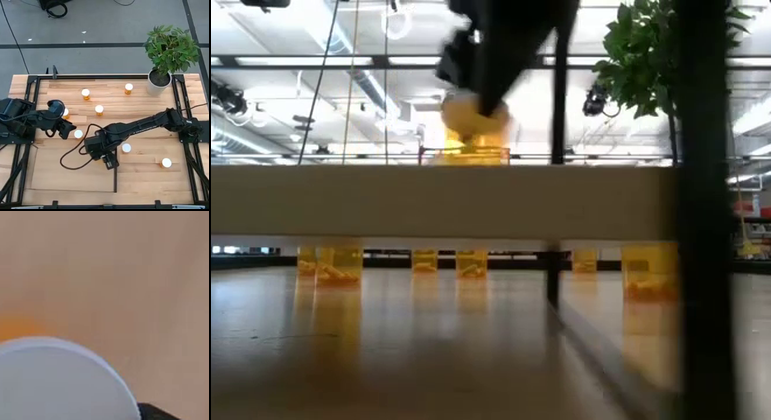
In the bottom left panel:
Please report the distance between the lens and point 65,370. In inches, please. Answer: Around 3.6 in.
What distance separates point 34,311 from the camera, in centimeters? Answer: Maybe 20.4 cm.
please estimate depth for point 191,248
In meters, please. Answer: It's about 0.215 m away.
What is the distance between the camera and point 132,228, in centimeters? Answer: Approximately 20.9 cm.
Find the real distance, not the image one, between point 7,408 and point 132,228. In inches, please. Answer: That's roughly 5.3 in.
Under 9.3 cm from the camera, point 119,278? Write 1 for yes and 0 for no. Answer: 0
